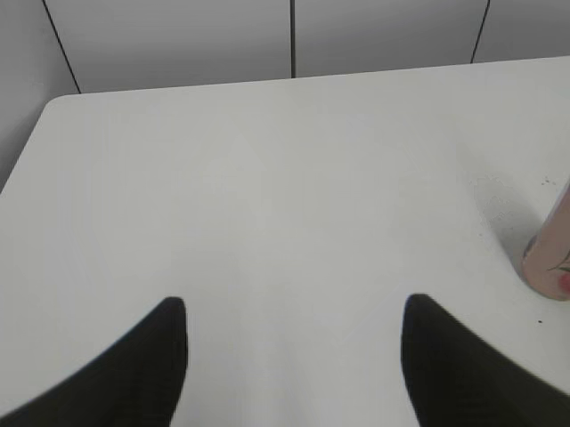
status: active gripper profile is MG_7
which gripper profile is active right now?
the active gripper profile is MG_7.
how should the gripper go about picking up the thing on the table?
move right until the whole object is in view, then close gently around its sides.
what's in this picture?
a mostly empty white table in front of grey panels, with two dark gripper fingers at the bottom and part of a brownish-pink rounded object at the right edge.
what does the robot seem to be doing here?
it's hard to tell, but the open gripper is over the table and may be about to reach for something.
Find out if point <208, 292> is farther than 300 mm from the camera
Yep.
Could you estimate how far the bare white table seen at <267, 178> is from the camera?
~561 mm.
